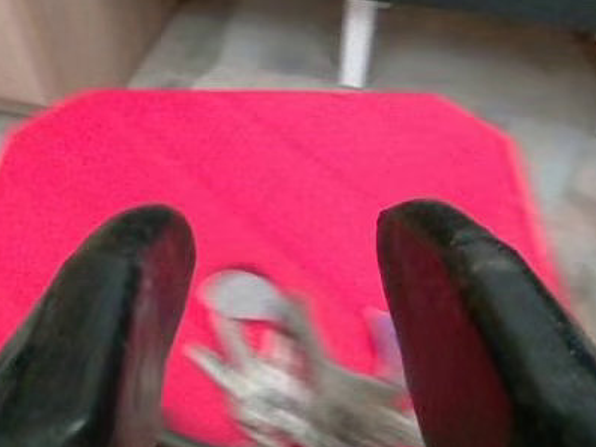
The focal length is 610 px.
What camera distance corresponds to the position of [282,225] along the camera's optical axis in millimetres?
260

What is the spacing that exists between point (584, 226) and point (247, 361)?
2.542ft

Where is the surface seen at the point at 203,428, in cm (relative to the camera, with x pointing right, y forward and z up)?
(-3.1, 19.8, -6.8)

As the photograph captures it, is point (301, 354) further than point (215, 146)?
No

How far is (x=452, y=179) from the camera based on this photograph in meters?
0.290

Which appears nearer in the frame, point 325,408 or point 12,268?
point 325,408

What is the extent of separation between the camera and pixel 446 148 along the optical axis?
0.303 meters

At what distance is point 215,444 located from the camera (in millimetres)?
192

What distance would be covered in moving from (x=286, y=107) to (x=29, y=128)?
13.7 centimetres

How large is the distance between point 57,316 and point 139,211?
28 millimetres

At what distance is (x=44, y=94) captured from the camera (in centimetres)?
82.1

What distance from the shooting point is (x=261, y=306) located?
0.740ft

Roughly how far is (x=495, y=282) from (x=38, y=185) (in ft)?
0.886

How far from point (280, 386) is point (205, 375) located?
0.029 meters

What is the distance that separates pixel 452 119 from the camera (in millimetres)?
317

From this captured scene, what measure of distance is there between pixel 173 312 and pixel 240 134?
0.724 feet

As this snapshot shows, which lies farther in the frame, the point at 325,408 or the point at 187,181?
the point at 187,181

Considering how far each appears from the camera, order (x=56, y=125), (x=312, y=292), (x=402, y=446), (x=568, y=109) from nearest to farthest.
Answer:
(x=402, y=446)
(x=312, y=292)
(x=56, y=125)
(x=568, y=109)

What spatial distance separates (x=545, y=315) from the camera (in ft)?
0.210

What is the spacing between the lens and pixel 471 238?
7.5cm

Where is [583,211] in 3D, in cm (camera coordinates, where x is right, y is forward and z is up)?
(39.7, 87.6, 1.6)

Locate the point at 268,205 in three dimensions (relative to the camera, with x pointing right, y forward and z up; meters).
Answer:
(-0.014, 0.268, 0.008)

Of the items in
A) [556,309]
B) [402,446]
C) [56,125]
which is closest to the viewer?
[556,309]
